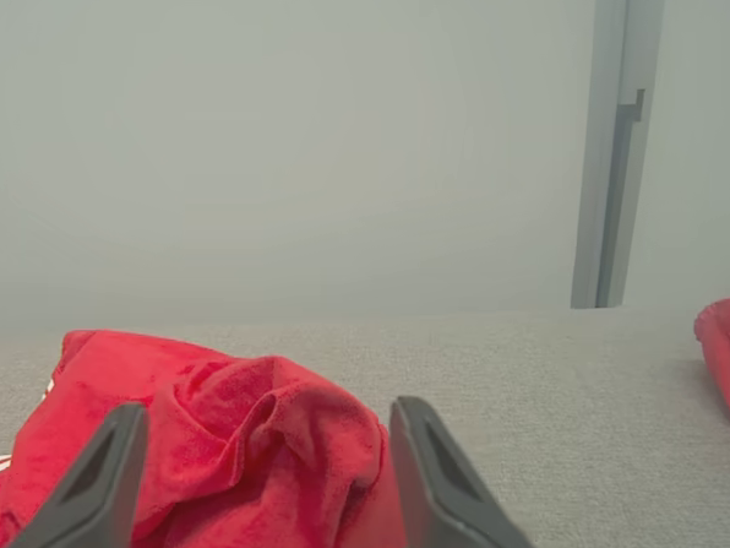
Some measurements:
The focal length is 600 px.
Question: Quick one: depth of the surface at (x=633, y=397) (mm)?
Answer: 376mm

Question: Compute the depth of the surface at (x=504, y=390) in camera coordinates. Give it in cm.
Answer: 38.8cm

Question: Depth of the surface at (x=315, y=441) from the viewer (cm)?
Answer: 20.2cm

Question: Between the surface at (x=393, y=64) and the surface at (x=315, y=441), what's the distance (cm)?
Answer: 62.4cm

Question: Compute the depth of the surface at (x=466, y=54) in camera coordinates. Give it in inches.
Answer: 29.4in

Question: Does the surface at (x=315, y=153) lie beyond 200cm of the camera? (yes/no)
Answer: No

